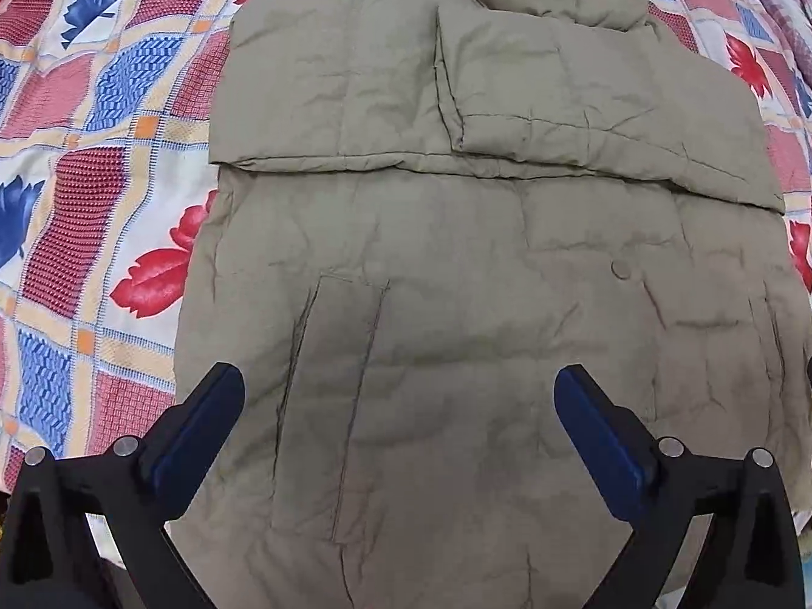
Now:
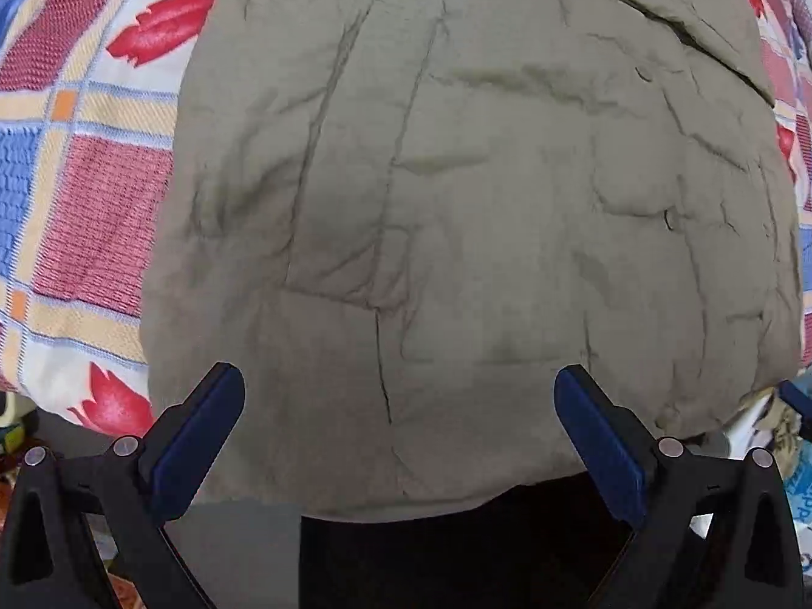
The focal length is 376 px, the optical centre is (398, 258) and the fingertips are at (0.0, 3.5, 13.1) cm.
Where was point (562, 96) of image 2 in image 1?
[509, 352]
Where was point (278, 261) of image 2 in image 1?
[265, 508]
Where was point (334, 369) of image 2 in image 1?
[311, 590]
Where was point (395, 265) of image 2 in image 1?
[352, 516]
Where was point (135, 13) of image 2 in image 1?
[127, 263]
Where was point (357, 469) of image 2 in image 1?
out of view
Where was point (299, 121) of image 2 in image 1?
[268, 409]
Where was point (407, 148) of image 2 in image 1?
[357, 433]
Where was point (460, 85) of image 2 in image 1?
[403, 365]
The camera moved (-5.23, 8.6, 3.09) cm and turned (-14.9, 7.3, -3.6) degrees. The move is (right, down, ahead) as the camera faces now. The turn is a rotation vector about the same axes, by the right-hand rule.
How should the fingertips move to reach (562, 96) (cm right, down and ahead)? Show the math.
Match in image 1: (509, 352)
Lens distortion: too large to triangulate
Depth by eye: about 16.8 cm
Right of the camera: about 8.5 cm
Down from the camera: about -8.4 cm
From the fingertips = (right, down, depth) - fingertips = (8.5, -8.4, 16.8) - (0.0, 3.5, 13.1) = (8.5, -11.9, 3.7) cm
Between the fingers? no
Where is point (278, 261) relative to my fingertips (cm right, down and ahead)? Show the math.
Match in image 1: (265, 508)
Lens distortion: too large to triangulate
Depth by eye: about 14.9 cm
Right of the camera = (x - centre x) * depth / focal length = (278 - 398) * 14.9 / 376 = -4.8 cm
Down from the camera = (y - centre y) * depth / focal length = (261 - 258) * 14.9 / 376 = 0.1 cm
From the fingertips = (right, down, depth) - fingertips = (-4.8, 0.1, 14.9) - (0.0, 3.5, 13.1) = (-4.8, -3.4, 1.8) cm
Between the fingers? no
